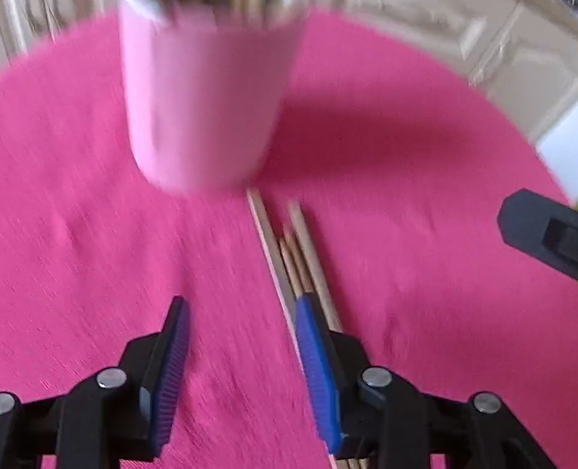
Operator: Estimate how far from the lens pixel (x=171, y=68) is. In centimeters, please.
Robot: 12.2 centimetres.
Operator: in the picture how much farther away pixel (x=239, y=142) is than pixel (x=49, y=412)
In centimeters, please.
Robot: 10.5 centimetres.
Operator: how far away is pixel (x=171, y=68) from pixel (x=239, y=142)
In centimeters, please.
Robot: 5.6 centimetres.
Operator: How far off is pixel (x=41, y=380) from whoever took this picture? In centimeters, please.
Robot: 13.4 centimetres.
